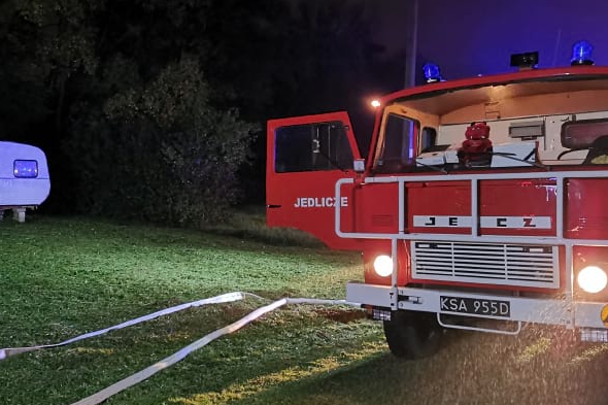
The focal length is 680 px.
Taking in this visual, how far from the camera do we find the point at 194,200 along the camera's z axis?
1824 centimetres

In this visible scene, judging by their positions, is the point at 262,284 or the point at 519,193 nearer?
the point at 519,193

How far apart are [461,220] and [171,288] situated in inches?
209

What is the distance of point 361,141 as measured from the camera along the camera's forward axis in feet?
80.2

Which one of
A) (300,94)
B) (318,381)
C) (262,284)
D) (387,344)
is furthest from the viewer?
(300,94)

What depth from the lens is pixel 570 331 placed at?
4.89 metres

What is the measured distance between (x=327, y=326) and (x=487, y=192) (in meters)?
3.07

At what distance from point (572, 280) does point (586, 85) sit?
5.81 feet

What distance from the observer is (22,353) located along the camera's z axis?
5784 millimetres

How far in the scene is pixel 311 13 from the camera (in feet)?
111

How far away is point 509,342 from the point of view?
6704 mm

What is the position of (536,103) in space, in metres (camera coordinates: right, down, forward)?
(1.98, -0.85, 6.02)

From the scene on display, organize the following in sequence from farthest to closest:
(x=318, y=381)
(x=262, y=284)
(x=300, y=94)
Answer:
(x=300, y=94) → (x=262, y=284) → (x=318, y=381)

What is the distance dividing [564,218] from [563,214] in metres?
0.03

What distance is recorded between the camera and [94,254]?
11969 millimetres

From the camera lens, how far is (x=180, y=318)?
736 cm

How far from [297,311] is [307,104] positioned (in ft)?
78.3

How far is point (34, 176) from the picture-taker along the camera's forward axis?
17.3 meters

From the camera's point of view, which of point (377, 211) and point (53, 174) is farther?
point (53, 174)

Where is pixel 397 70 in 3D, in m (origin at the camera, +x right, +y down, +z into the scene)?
(5.24, -7.46, 39.02)

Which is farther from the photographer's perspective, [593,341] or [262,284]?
[262,284]

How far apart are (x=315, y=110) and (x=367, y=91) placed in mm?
5221

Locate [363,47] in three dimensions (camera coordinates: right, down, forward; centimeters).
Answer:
(304, -801, 3561)
